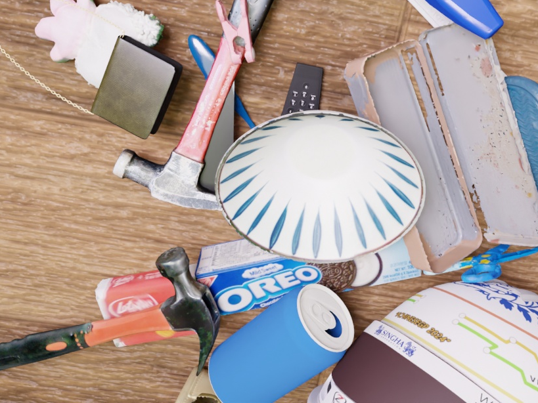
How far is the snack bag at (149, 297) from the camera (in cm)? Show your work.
Endpoints: (95, 289), (193, 333)
Physical size ≈ 11.7 cm
Apparent size = √((193 − 95)² + (333 − 289)²) = 107 px
Focal length ≈ 600 px
Depth = focal length × physical size ÷ apparent size = 600 × 11.7 ÷ 107 = 65.6 cm
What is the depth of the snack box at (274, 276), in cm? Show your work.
Endpoints: (198, 280), (402, 240)
Physical size ≈ 21.5 cm
Apparent size = √((402 − 198)² + (280 − 240)²) = 208 px
Depth = focal length × physical size ÷ apparent size = 600 × 21.5 ÷ 208 = 62.0 cm
